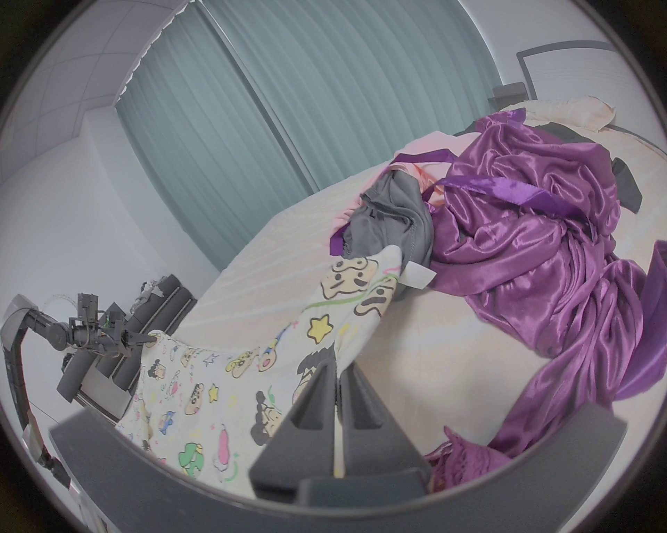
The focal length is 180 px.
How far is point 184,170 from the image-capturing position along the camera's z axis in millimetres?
1330

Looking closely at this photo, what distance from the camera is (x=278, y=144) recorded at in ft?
3.919

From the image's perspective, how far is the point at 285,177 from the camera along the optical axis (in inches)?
53.26

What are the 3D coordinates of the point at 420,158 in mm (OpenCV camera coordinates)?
(109, -134, 190)

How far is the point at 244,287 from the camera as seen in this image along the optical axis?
1.295 feet

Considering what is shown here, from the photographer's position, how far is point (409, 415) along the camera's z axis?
8.7 cm

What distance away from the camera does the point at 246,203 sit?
5.007 ft

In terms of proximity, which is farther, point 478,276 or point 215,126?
point 215,126

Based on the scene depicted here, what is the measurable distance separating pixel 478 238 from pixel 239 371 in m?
0.253

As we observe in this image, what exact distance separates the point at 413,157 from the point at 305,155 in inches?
49.82

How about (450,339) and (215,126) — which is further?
(215,126)

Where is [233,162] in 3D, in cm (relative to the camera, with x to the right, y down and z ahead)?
(-86.0, -89.5, 130.1)

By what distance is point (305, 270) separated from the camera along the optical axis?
309mm

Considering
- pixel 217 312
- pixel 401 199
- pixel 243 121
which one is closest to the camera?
pixel 401 199

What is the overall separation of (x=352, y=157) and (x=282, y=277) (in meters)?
1.209

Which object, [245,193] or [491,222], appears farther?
[245,193]

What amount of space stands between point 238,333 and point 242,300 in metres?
0.106

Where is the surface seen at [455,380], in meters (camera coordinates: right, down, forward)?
(0.079, 0.074, 0.090)

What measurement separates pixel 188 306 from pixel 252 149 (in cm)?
164.9

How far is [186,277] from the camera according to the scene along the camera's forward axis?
1.651m

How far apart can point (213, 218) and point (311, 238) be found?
1762 mm

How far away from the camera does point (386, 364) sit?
123mm

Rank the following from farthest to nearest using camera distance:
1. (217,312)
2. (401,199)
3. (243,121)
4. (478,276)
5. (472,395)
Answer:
(243,121)
(217,312)
(401,199)
(478,276)
(472,395)
